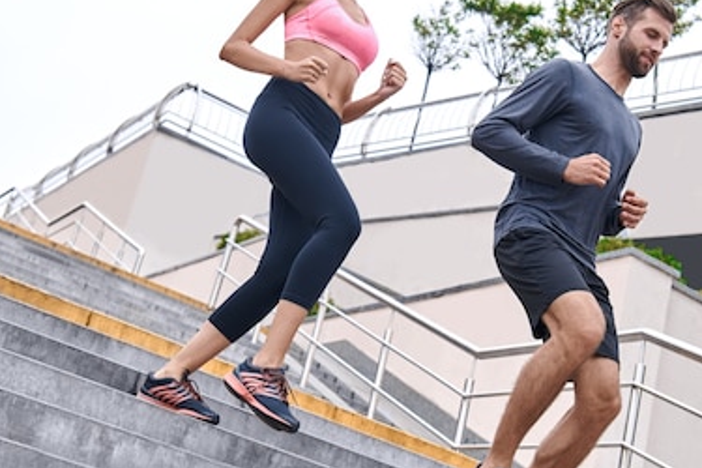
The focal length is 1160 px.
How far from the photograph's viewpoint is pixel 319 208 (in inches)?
146

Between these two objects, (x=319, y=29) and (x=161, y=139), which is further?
(x=161, y=139)

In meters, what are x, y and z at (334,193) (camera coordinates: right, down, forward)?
(-0.05, -0.13, 3.73)

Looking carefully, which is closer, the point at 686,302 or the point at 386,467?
the point at 386,467

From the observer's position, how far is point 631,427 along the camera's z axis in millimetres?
6395

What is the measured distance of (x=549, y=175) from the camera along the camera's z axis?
11.6 ft

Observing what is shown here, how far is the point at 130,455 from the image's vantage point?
3250 mm

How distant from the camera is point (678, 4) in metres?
20.8

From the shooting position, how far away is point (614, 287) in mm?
8920

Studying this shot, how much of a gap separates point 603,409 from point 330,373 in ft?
19.2

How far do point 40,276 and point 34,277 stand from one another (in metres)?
0.12

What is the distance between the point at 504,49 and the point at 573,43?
187 cm

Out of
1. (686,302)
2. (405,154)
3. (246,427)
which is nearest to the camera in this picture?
(246,427)

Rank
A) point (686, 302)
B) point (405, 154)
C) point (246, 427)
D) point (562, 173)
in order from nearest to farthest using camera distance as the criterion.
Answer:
point (562, 173) < point (246, 427) < point (686, 302) < point (405, 154)

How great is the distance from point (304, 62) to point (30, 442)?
1.46 metres

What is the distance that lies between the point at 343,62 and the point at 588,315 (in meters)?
1.25

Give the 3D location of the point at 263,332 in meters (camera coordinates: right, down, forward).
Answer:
(-0.71, 0.79, 9.38)

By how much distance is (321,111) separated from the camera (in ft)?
12.9

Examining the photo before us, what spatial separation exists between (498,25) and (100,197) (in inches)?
337

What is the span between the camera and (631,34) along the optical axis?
3.85m

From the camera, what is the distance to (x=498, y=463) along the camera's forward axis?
354 centimetres

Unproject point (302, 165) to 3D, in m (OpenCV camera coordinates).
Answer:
(-0.16, -0.22, 3.73)

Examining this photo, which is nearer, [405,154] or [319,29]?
[319,29]
